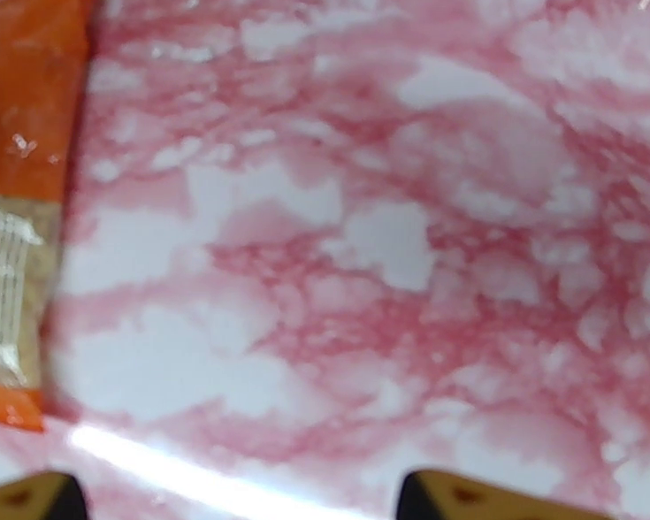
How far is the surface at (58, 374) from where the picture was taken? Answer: 305 millimeters
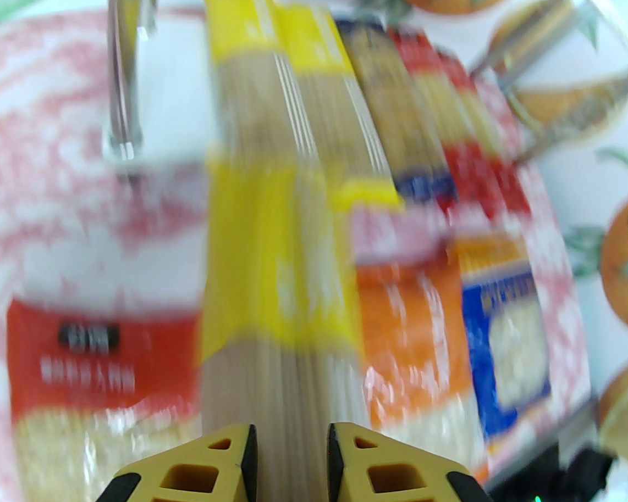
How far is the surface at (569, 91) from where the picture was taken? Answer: 583 millimeters
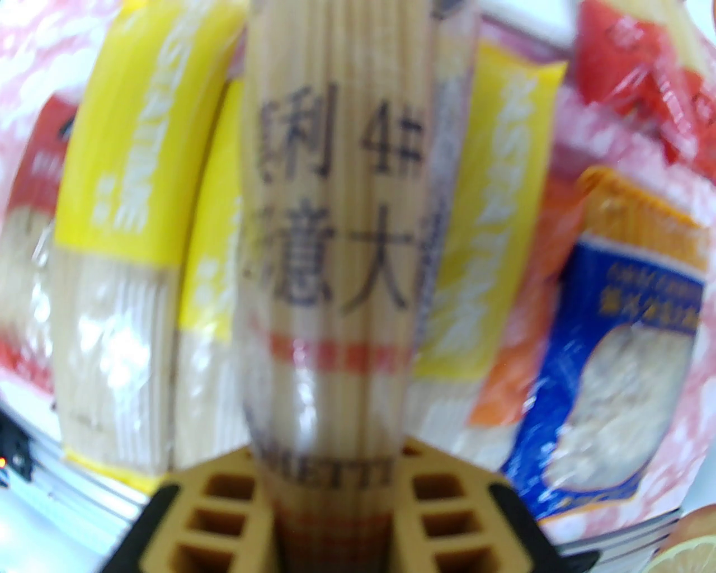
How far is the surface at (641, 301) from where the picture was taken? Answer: 177 millimeters
